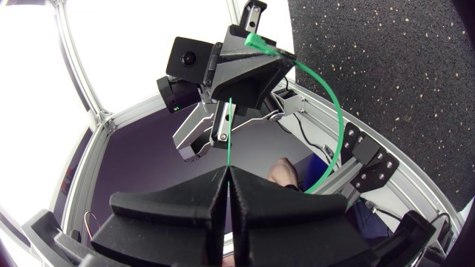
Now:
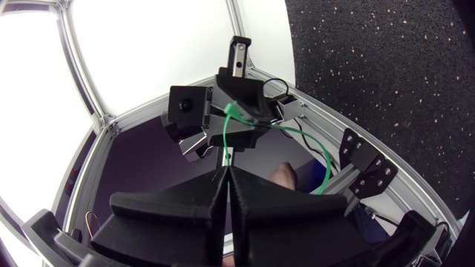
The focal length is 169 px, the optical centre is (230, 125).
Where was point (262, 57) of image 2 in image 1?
hidden
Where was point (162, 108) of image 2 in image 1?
[159, 104]
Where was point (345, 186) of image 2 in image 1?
[346, 181]
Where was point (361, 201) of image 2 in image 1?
[362, 195]
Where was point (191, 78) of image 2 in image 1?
hidden
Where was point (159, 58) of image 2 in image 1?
[156, 53]
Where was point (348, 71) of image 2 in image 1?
[350, 66]
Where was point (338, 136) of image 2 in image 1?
[339, 130]
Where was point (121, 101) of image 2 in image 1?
[117, 97]
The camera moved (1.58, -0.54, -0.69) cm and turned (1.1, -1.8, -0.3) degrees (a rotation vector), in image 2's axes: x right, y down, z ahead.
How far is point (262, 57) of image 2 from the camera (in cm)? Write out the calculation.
In image 1: hidden, so can't triangulate
Depth by eye ~ 63.7 cm
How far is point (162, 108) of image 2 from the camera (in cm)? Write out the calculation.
In image 1: (159, 104)
Lens distortion: too large to triangulate
Depth by eye ~ 73.8 cm
